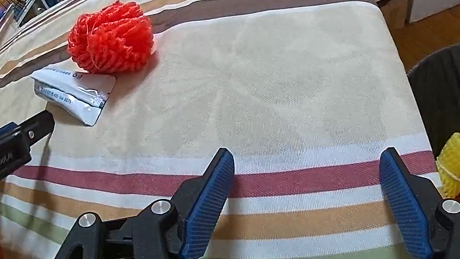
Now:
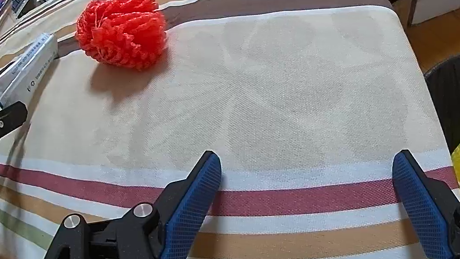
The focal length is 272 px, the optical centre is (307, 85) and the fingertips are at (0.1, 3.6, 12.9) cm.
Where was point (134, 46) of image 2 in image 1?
[126, 49]
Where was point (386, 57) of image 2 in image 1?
[366, 49]
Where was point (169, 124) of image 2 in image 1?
[163, 116]
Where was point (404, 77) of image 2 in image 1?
[383, 68]
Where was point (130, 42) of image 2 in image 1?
[122, 45]
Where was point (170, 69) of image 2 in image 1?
[165, 67]
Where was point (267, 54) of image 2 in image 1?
[253, 49]
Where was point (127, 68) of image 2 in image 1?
[122, 69]
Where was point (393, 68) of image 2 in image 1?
[373, 59]
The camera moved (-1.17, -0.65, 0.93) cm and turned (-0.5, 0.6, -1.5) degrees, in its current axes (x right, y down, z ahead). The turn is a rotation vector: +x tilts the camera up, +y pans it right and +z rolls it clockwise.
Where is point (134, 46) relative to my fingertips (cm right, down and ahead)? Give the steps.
Match in image 1: (126, 49)
Lens distortion: large, but it mostly cancels out here
With the camera's turn undone = (126, 49) rotated by (0.5, -0.6, 1.5) degrees = (123, 42)
Disparity in x = 123 − 134 = -11 px
Pixels from centre = 123 − 307 = -184 px
Depth = (focal length × move right − pixels from centre × move ahead) / disparity = (272 × (-1.17) − (-184) × 0.93) / (-11) = (-318.24 − (-171.12)) / (-11) = -147.12 / (-11) = 13.4 cm
Right of the camera ≈ -10.1 cm
Down from the camera ≈ -2.2 cm
From the fingertips = (right, down, depth) − fingertips = (-10.1, -2.2, 13.4) − (0.1, 3.6, 12.9) = (-10.2, -5.8, 0.5) cm
Between the fingers? no
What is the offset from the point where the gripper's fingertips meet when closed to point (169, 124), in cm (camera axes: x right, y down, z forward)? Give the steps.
Match in image 1: (163, 116)
Lens distortion: large, but it mostly cancels out here
With the camera's turn undone = (163, 116) rotated by (0.5, -0.6, 1.5) degrees = (159, 110)
Disparity in y = 110 − 124 = -14 px
Pixels from centre = 110 − 85 = 25 px
Depth = (focal length × move down − pixels from centre × move ahead) / disparity = (272 × (-0.65) − 25 × 0.93) / (-14) = (-176.8 − 23.25) / (-14) = -200.05 / (-14) = 14.3 cm
Right of the camera ≈ -8.0 cm
Down from the camera ≈ 2.3 cm
From the fingertips = (right, down, depth) − fingertips = (-8.0, 2.3, 14.3) − (0.1, 3.6, 12.9) = (-8.1, -1.3, 1.4) cm
Between the fingers? no
